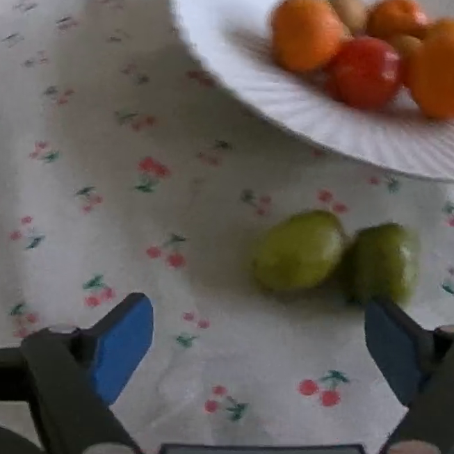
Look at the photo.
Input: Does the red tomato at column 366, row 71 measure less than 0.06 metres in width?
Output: Yes.
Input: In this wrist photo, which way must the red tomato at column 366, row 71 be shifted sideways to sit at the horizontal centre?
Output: left
